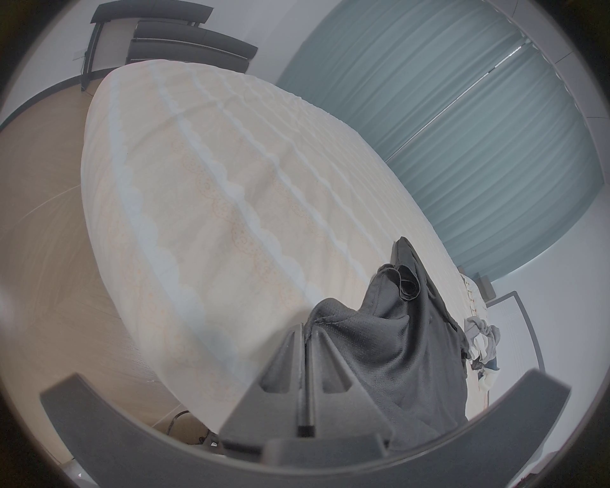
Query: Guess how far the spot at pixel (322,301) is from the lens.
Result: 0.120 m
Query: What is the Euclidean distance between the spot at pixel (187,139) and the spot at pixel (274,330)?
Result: 0.190 m
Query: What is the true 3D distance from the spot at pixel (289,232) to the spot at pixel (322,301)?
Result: 0.068 m
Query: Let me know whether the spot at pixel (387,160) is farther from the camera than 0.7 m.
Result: yes
